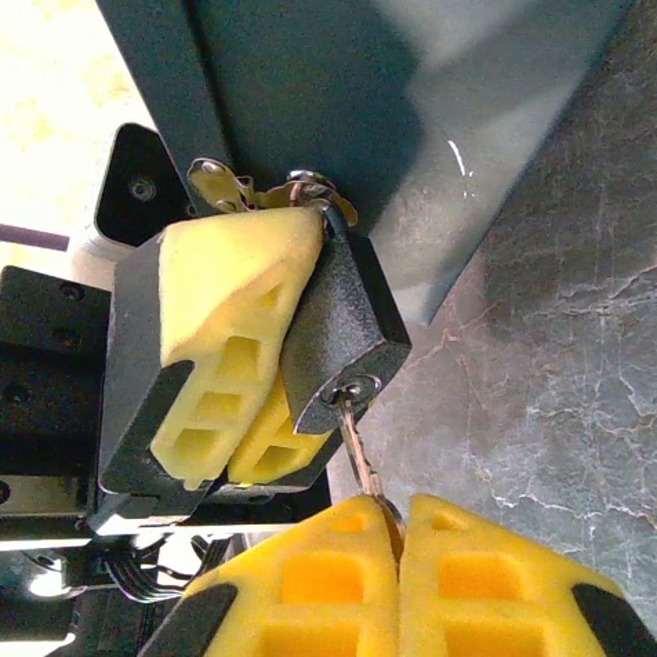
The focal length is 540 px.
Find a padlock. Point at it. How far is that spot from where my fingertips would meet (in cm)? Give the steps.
Where the fingertips would meet: pixel (403, 524), depth ~ 9.3 cm
Padlock: pixel (348, 345), depth ~ 10.2 cm
Forward = object depth - fingertip depth = 10.2 - 9.3 = 0.9 cm
Right of the fingertips ~ -1.0 cm
Down from the fingertips ~ -3.1 cm
Distance = sqrt(forward**2 + right**2 + down**2) = sqrt(0.9**2 + (-1.0)**2 + (-3.1)**2) = 3.4 cm
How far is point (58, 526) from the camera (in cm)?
13.2
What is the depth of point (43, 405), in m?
0.136
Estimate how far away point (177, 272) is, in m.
0.113
